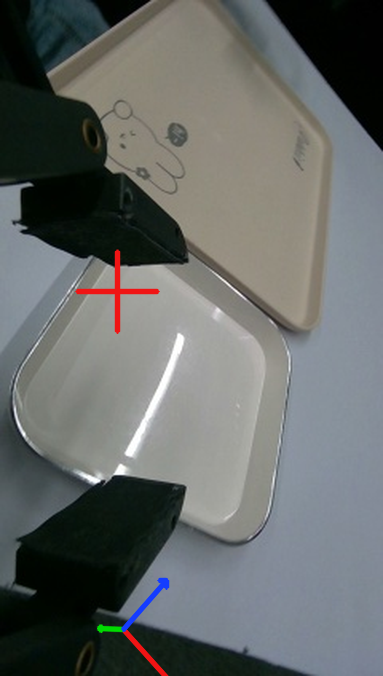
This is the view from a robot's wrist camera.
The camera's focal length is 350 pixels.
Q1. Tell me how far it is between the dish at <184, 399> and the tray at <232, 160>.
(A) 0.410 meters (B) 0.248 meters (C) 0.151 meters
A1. B

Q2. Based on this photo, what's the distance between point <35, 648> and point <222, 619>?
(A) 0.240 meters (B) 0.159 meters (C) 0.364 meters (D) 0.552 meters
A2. B

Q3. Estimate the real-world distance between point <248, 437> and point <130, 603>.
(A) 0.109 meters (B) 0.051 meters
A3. A

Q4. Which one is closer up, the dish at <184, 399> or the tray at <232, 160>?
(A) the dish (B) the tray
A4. A

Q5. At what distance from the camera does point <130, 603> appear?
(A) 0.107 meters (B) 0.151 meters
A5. B

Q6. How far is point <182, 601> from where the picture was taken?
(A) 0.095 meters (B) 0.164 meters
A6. B

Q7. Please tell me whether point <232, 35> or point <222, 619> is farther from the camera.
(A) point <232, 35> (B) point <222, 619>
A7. A

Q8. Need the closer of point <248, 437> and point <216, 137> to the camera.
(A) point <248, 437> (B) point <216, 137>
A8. A

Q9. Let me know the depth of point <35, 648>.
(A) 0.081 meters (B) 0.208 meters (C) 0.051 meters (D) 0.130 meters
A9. C

